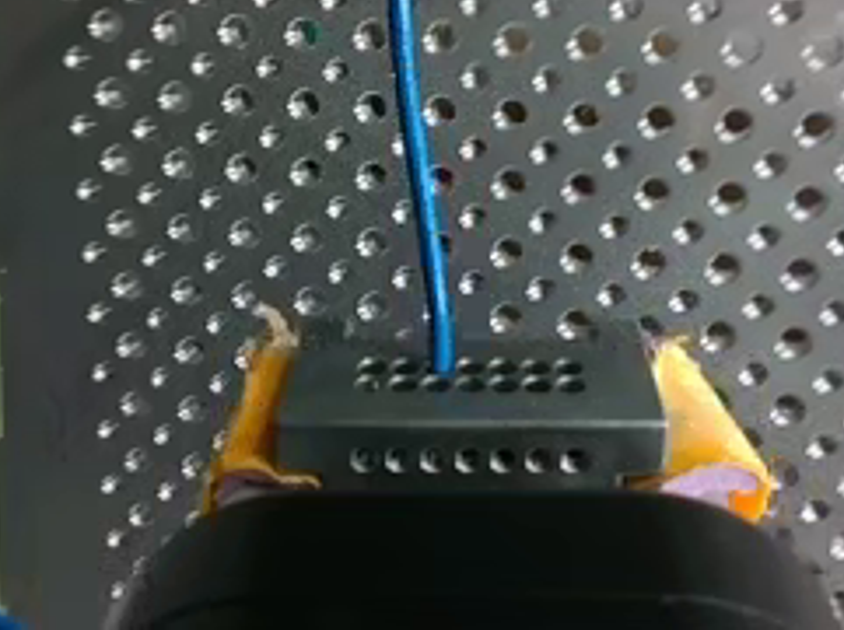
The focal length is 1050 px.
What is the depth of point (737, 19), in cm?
27.3
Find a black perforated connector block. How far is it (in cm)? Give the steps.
Location: (544, 418)
Edges: (281, 406), (660, 406)
Size in the image = 660 - 281 = 379 px
True size ~ 4.2 cm
Depth = focal length * true size / size in the image = 1050 * 4.2 / 379 = 11.6 cm
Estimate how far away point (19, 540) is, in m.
0.36
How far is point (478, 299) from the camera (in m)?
0.31
